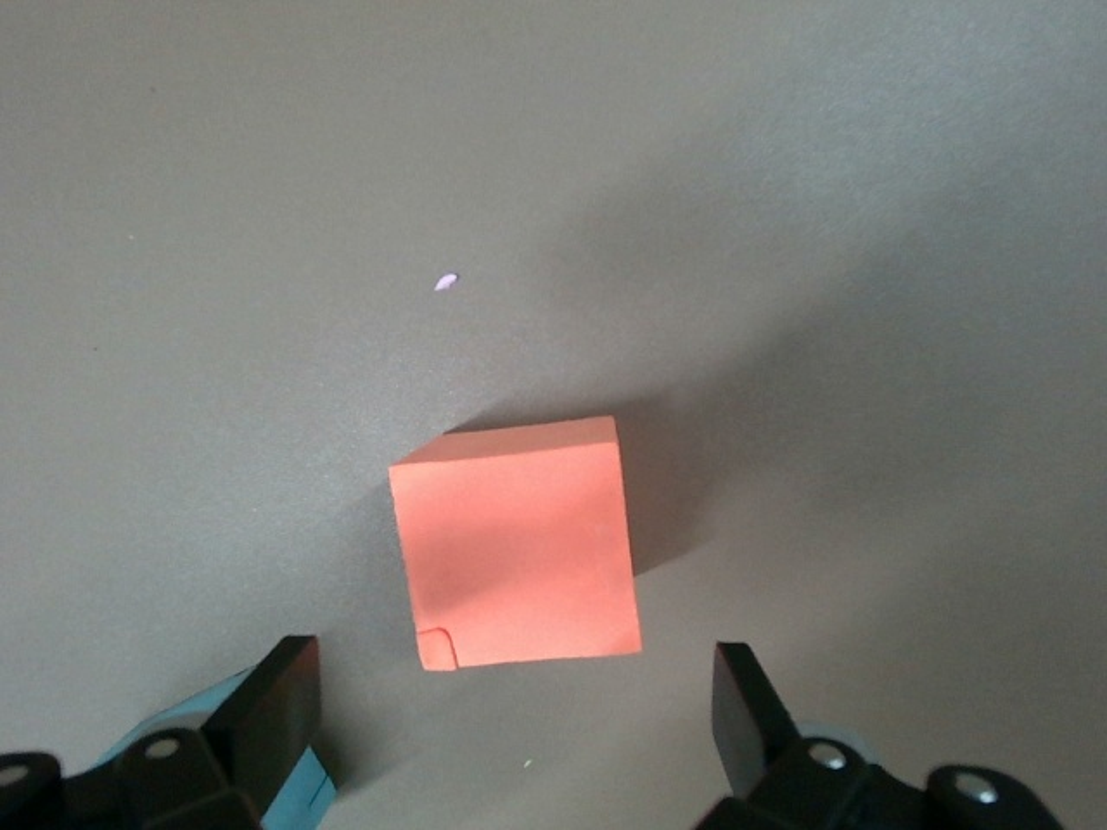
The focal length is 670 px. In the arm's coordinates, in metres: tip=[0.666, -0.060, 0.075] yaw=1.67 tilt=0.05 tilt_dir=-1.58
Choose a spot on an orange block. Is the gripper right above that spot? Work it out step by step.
Orange block: at (509, 514)
Where the gripper would land: (526, 639)
Gap right in the picture ≈ -0.003 m
Gap up in the picture ≈ 0.036 m
Picture right, in the arm's axes = (cos(yaw), sin(yaw)) = (cos(1.67), sin(1.67)) = (-0.099, 0.995)
Picture up, in the arm's axes = (-sin(yaw), cos(yaw)) = (-0.995, -0.099)
Move = gap right · picture right + gap up · picture up = -0.003 · (-0.099, 0.995) + 0.036 · (-0.995, -0.099) = (-0.036, -0.007) m
Target = tip + move = (0.666, -0.060) + (-0.036, -0.007) = (0.630, -0.067) m
Length of the move = √((-0.036)² + (-0.007)²) = 0.037 m
Lined up (within 0.02 m)? 0.037 ≥ 0.02, so no
